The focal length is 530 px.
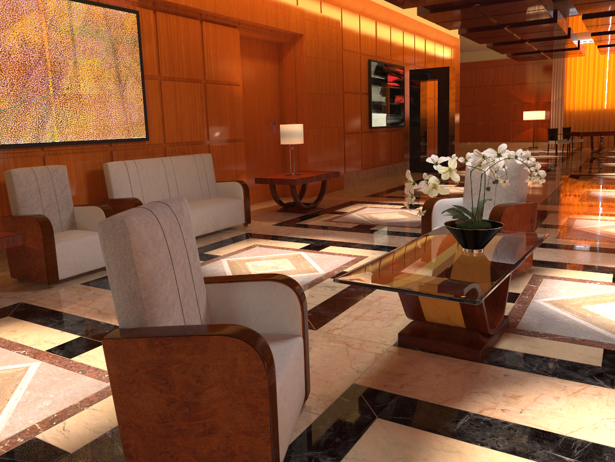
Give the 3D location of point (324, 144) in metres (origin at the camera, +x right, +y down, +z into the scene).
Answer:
(0.31, -1.18, 9.61)

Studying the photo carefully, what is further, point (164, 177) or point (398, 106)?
point (398, 106)

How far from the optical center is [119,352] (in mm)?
1762

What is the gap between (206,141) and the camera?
23.6 feet

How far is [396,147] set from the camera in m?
12.9

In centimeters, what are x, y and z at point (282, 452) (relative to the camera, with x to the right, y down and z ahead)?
(-9, 86, 188)

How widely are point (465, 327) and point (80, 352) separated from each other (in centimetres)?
219

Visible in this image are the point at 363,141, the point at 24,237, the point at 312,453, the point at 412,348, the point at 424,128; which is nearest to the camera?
the point at 312,453

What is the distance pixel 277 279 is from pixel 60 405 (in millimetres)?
1198

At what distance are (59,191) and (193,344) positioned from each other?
369cm

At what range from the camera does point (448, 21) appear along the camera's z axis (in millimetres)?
11128

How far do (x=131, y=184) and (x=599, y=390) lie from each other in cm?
469

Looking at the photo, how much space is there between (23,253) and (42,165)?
115cm

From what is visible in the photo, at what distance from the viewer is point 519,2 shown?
950cm

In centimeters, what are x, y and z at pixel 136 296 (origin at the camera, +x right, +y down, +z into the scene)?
(-59, 30, 183)

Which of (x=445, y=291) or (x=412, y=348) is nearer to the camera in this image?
(x=445, y=291)

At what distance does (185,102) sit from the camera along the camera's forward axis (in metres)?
6.77

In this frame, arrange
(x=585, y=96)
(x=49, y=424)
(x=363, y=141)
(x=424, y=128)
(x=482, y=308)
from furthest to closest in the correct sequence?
(x=585, y=96), (x=424, y=128), (x=363, y=141), (x=482, y=308), (x=49, y=424)

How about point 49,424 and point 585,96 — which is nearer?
point 49,424

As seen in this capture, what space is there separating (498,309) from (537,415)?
927 mm

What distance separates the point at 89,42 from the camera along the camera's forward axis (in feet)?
18.0

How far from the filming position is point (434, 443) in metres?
2.09

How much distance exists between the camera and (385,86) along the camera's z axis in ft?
39.6
